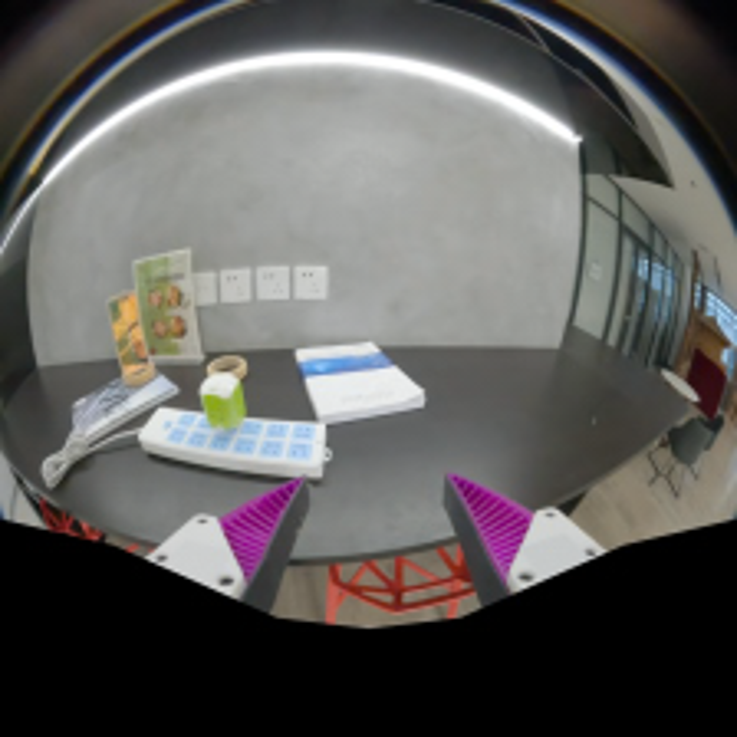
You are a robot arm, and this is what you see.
Can the camera see the dark table right now?

yes

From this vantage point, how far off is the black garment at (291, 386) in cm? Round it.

I don't see a black garment.

